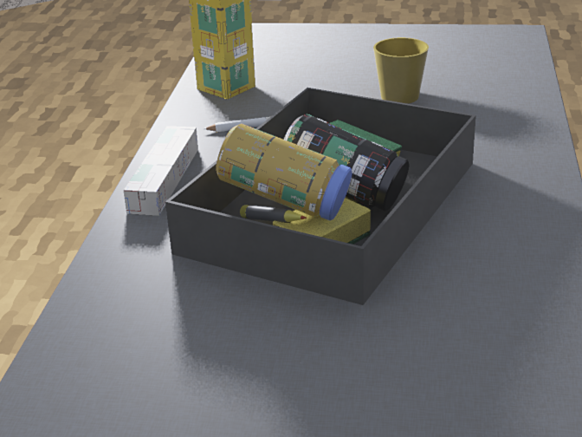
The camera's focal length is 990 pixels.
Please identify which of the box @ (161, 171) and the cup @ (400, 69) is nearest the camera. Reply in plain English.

Of the two, the box @ (161, 171) and the cup @ (400, 69), the one nearest the camera is the box.

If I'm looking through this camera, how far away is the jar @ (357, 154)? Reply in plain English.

From the viewpoint of this photo, the jar @ (357, 154) is 1.24 metres away.

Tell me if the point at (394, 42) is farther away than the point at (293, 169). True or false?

True.

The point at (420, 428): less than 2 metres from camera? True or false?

True.

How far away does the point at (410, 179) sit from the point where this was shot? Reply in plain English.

The point at (410, 179) has a depth from the camera of 1.37 metres.

